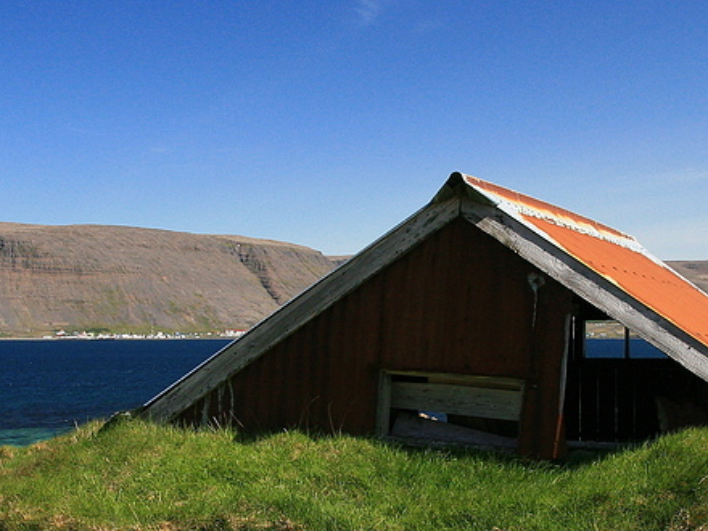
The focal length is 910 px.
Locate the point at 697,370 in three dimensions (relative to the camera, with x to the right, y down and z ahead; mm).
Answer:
(3595, 1115, 9375)

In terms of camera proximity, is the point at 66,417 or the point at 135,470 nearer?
the point at 135,470

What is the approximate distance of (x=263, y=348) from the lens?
11.8 m

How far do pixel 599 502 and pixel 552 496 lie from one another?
1.56 ft

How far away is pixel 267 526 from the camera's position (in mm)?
8807

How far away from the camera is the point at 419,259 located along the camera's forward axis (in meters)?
11.1

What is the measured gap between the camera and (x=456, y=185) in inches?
427

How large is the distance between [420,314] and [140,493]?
3816 mm

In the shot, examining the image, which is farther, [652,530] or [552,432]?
[552,432]

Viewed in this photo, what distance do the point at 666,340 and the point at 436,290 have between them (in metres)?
2.75

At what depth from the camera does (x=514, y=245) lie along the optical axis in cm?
1043

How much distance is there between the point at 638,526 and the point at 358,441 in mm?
3731

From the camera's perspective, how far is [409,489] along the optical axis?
9.47 m

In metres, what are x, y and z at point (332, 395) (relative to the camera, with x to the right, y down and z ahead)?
(-0.27, 1.65, 11.38)

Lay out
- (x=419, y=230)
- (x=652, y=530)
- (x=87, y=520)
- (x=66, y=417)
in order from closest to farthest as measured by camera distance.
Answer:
(x=652, y=530) → (x=87, y=520) → (x=419, y=230) → (x=66, y=417)

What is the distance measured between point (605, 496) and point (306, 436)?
3.87 metres

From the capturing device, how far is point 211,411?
12062 millimetres

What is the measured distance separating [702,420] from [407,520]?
22.1 ft

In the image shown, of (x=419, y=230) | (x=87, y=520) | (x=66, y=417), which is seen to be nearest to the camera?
(x=87, y=520)

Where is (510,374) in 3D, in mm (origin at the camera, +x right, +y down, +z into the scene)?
(1808, 1264, 10363)

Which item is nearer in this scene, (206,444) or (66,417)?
(206,444)

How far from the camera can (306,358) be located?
1161 centimetres

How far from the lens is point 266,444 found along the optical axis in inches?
426
